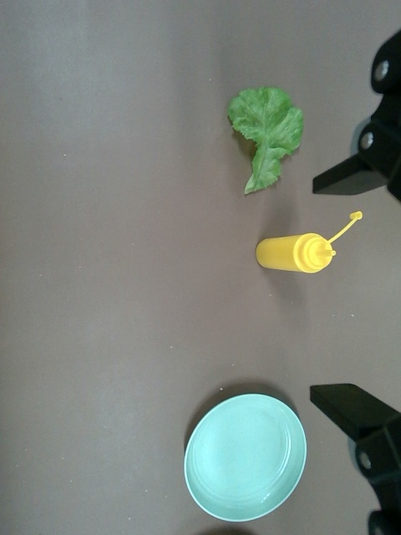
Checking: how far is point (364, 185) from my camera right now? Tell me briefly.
The estimated depth of point (364, 185) from the camera is 12.9 cm.

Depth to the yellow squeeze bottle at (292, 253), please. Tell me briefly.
Measured from the camera, the yellow squeeze bottle at (292, 253) is 38.7 cm away.

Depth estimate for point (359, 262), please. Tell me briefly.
The z-distance from the camera to point (359, 262) is 55.3 cm.

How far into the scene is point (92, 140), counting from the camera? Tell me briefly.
The z-distance from the camera to point (92, 140) is 45.9 cm.

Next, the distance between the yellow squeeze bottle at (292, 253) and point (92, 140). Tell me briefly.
The real-world distance between the yellow squeeze bottle at (292, 253) and point (92, 140) is approximately 31.9 cm.

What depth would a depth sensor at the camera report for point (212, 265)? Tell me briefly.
In camera coordinates, point (212, 265) has a depth of 50.0 cm.

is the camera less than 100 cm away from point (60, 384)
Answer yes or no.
Yes.

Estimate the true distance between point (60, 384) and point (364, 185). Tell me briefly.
Point (364, 185) lies at a distance from point (60, 384) of about 47.2 cm.

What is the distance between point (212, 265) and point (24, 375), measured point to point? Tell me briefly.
From point (212, 265) to point (24, 375) it is 31.1 cm.

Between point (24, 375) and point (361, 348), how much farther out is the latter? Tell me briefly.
Compared with point (24, 375), point (361, 348) is farther from the lens by 11.0 cm.

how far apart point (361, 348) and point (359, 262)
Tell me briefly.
The direct distance between point (361, 348) and point (359, 262) works out to 15.0 cm.

